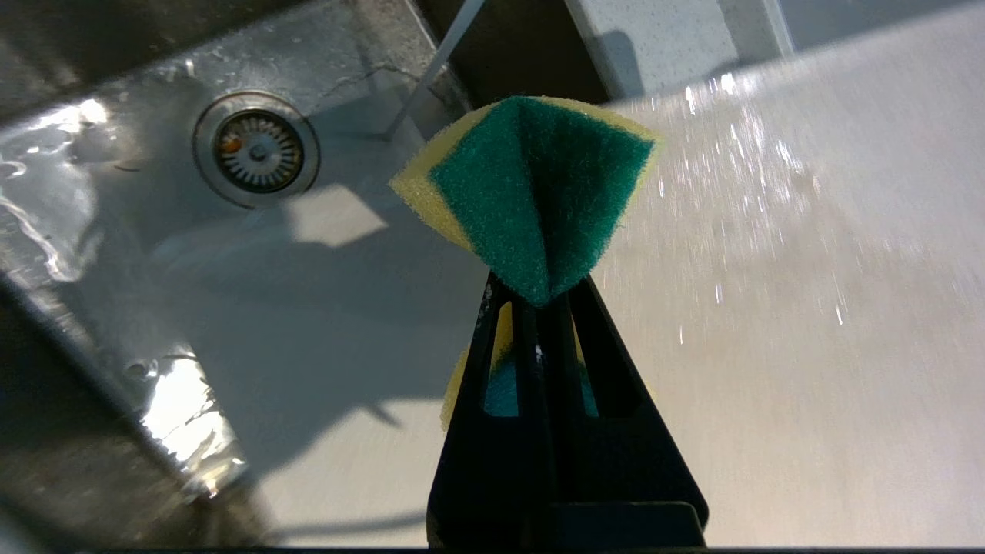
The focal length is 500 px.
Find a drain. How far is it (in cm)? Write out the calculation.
Location: (255, 137)
Endpoints: (200, 168), (309, 126)
Apparent size = √((309 − 200)² + (168 − 126)²) = 117 px
Actual size ≈ 11.8 cm
Depth = focal length × actual size / apparent size = 500 × 11.8 / 117 = 50.4 cm
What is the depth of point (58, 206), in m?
0.44
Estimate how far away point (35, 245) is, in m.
0.43
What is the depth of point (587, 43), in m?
0.45
